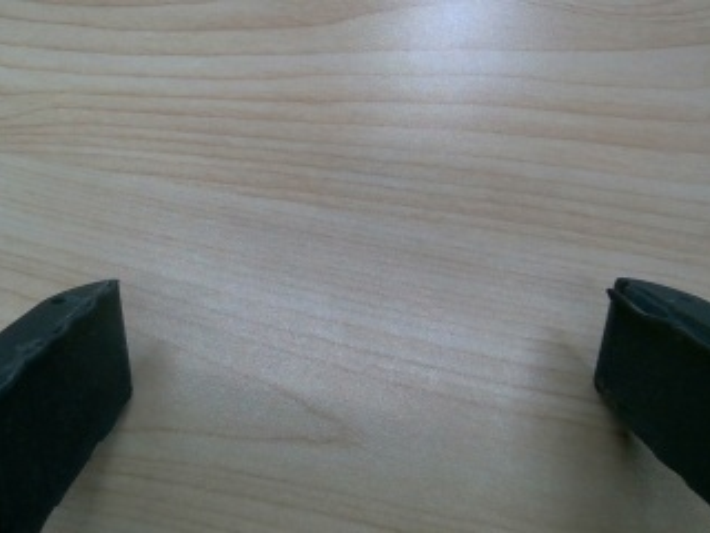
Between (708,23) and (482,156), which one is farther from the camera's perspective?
(708,23)

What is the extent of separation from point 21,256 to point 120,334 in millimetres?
48

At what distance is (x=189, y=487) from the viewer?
0.086 metres

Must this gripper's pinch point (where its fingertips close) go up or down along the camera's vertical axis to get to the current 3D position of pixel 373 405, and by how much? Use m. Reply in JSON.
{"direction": "down", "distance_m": 0.021}

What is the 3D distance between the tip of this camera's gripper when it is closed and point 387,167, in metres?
0.033

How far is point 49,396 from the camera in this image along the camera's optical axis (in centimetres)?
6.0

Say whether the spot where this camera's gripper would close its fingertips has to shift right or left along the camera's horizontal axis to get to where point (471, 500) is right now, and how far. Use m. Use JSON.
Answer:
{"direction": "right", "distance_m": 0.020}

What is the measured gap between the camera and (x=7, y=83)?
0.419 feet

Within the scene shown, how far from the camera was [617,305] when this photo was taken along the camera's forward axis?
8.1cm

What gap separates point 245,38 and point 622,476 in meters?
0.142

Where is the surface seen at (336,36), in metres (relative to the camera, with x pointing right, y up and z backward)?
(-0.006, 0.068, -0.142)

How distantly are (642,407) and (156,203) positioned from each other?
0.106 metres

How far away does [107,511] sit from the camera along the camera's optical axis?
0.083 meters

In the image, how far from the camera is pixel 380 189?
11.8 centimetres

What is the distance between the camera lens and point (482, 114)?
0.430 ft

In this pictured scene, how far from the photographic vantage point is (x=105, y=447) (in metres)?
0.088

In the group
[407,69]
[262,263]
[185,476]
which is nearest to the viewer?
[185,476]

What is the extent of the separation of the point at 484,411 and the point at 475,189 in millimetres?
53

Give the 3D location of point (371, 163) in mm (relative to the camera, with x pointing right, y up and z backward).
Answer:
(4, 26, -122)

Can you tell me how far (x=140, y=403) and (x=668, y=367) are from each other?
91 millimetres

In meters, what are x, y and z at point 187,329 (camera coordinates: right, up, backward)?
(-0.035, -0.013, -0.099)

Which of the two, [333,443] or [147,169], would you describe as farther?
[147,169]

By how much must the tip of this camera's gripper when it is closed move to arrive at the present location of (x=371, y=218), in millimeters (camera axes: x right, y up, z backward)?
(3, 18, -2)

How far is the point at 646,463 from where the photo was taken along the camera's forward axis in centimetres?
9.4

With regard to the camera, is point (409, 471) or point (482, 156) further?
point (482, 156)

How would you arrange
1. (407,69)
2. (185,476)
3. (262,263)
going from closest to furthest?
1. (185,476)
2. (262,263)
3. (407,69)
